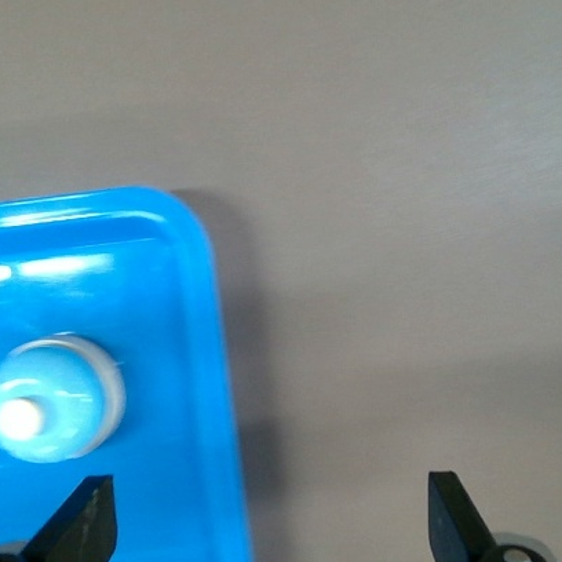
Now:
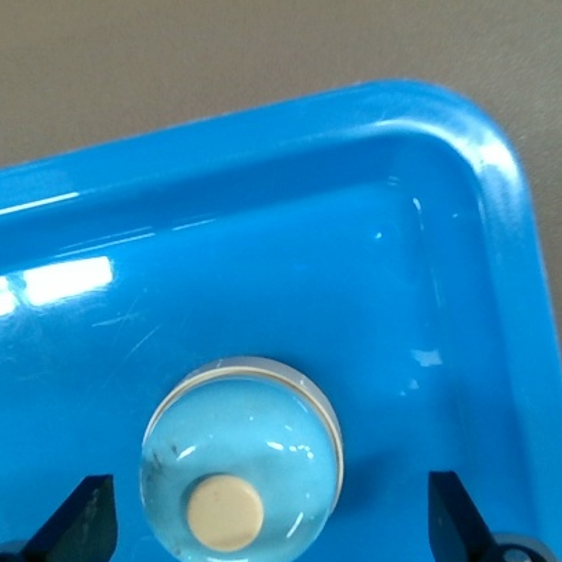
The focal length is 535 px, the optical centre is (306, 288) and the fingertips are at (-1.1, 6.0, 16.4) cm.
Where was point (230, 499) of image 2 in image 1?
[27, 412]
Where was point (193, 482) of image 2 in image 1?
[9, 401]
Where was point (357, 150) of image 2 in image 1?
[120, 223]
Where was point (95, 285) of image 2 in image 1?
out of view
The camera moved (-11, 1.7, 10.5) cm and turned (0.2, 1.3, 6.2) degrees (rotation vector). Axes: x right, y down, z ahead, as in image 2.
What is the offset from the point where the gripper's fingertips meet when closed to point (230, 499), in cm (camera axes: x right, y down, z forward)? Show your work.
Match in image 1: (27, 412)
Lens distortion: small
Without the rotation = (27, 412) rotated by (-0.2, -1.3, -6.2) degrees = (27, 446)
Disparity in x = 27 - 230 = -203 px
Pixels from centre = 27 - 306 = -279 px
Depth = (focal length * move right - pixels from centre * move ahead) / disparity = (535 * (-11) - (-279) * 10.5) / (-203) = (-5885 - (-2929.5)) / (-203) = -2955.5 / (-203) = 14.6 cm
Right of the camera = (x - centre x) * depth / focal length = (230 - 306) * 14.6 / 535 = -2.1 cm
Down from the camera = (y - centre y) * depth / focal length = (499 - 288) * 14.6 / 535 = 5.8 cm
From the fingertips = (right, down, depth) - fingertips = (-2.1, 5.8, 14.6) - (-1.1, 6.0, 16.4) = (-1.0, -0.2, -1.8) cm
Between the fingers? yes
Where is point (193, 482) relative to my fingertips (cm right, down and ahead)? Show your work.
Match in image 1: (9, 401)
Lens distortion: small
Without the rotation = (9, 401) rotated by (-0.2, -1.3, -6.2) degrees = (7, 437)
Disparity in x = 7 - 193 = -186 px
Pixels from centre = 7 - 306 = -299 px
Depth = (focal length * move right - pixels from centre * move ahead) / disparity = (535 * (-11) - (-299) * 10.5) / (-186) = (-5885 - (-3139.5)) / (-186) = -2745.5 / (-186) = 14.8 cm
Right of the camera = (x - centre x) * depth / focal length = (193 - 306) * 14.8 / 535 = -3.1 cm
Down from the camera = (y - centre y) * depth / focal length = (482 - 288) * 14.8 / 535 = 5.4 cm
From the fingertips = (right, down, depth) - fingertips = (-3.1, 5.4, 14.8) - (-1.1, 6.0, 16.4) = (-2.0, -0.6, -1.6) cm
Between the fingers? maybe
